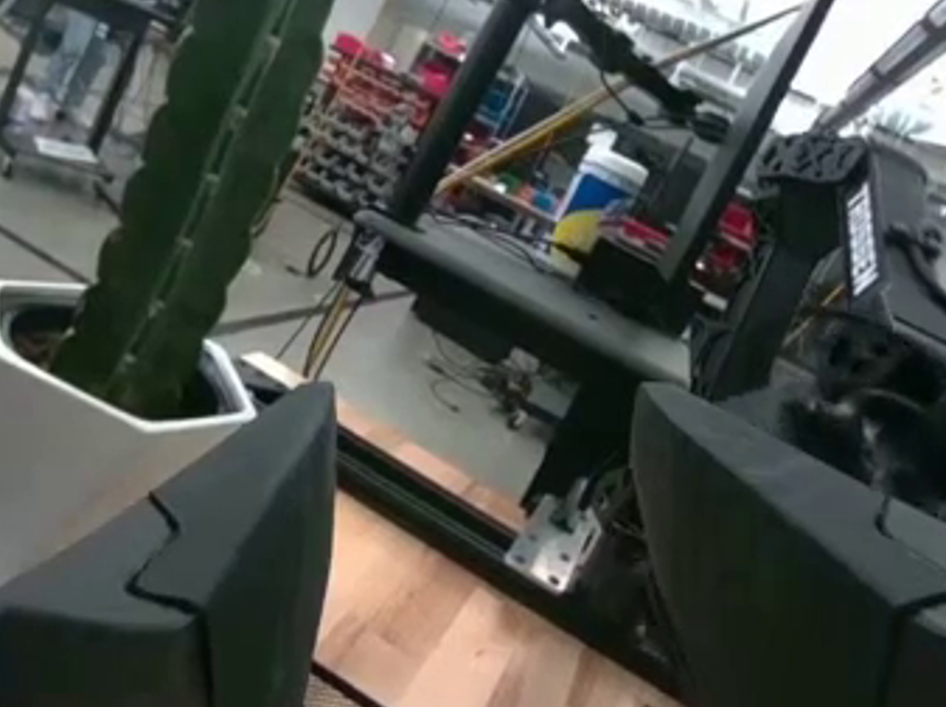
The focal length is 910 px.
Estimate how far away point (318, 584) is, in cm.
9.4
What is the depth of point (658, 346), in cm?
112.9
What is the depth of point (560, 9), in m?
1.101
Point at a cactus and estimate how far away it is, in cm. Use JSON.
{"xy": [245, 63], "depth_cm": 38.4}
